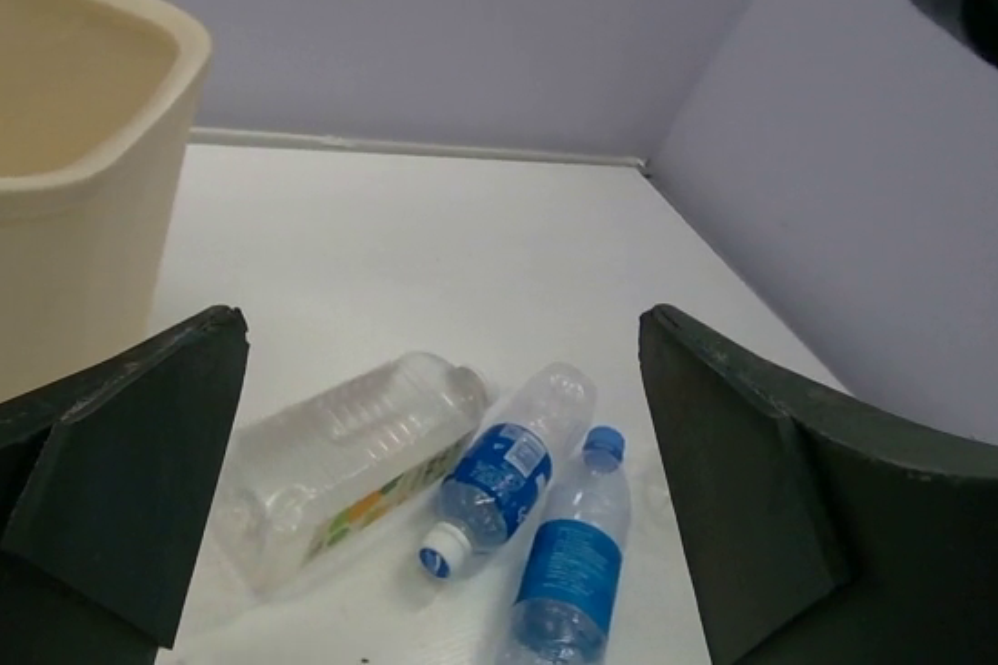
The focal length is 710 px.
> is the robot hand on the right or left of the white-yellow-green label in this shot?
right
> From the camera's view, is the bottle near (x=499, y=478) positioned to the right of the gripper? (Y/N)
Y
